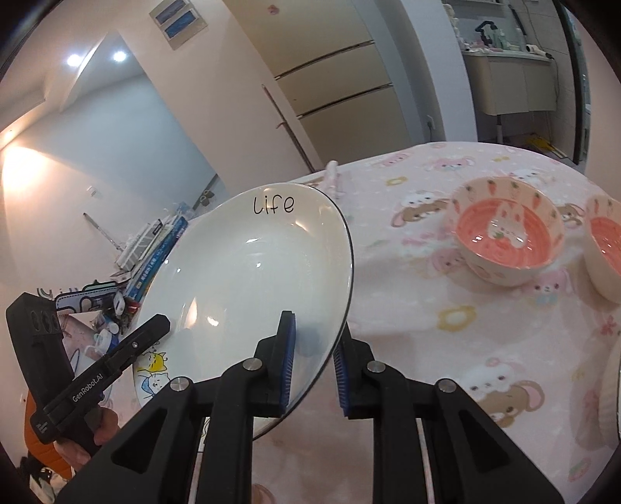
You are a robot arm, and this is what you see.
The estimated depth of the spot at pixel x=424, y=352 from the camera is 17.0 cm.
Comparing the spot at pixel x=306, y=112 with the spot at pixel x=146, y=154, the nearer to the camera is the spot at pixel x=306, y=112.
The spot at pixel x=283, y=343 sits 9.2 cm from the camera.
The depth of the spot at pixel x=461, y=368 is 14.7 cm.
